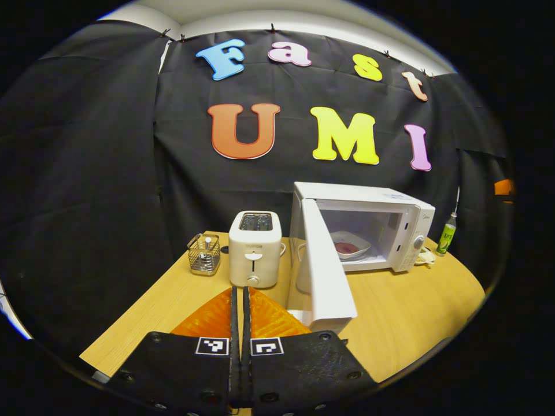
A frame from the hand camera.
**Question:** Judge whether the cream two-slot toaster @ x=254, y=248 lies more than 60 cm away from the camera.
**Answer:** no

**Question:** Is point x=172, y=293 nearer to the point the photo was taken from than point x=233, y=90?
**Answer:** yes

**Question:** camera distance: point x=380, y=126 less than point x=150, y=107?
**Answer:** no

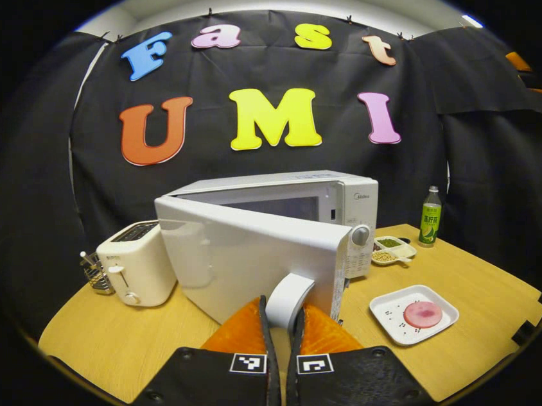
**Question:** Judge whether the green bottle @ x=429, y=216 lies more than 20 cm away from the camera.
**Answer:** yes

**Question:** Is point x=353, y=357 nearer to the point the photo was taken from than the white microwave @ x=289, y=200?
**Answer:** yes

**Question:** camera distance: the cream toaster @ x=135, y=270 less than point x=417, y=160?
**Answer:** yes

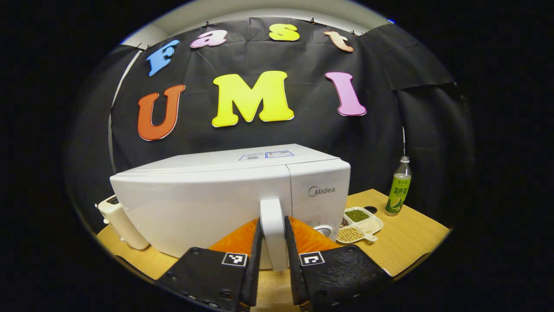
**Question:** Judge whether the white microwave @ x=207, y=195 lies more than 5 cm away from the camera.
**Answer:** yes

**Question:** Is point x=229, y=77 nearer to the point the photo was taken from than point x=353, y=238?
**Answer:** no

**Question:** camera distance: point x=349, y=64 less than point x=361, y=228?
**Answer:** no

